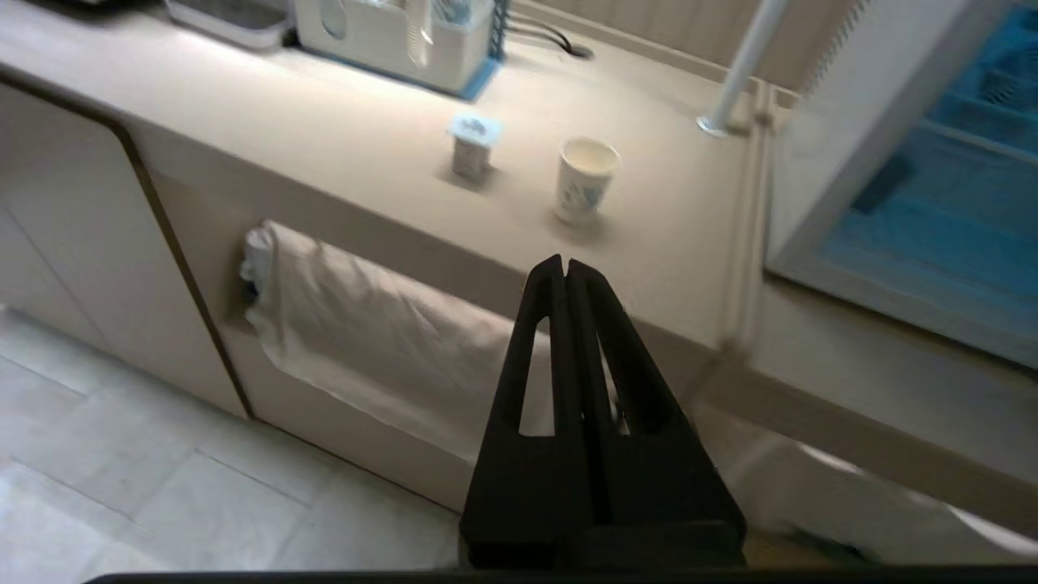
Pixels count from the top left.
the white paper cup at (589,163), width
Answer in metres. 0.059m
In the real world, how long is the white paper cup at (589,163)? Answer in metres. 0.097m
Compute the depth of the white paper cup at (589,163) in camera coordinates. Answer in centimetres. 63.3cm
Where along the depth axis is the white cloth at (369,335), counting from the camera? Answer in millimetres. 999mm
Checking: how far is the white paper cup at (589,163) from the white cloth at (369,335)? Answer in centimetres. 56.9cm
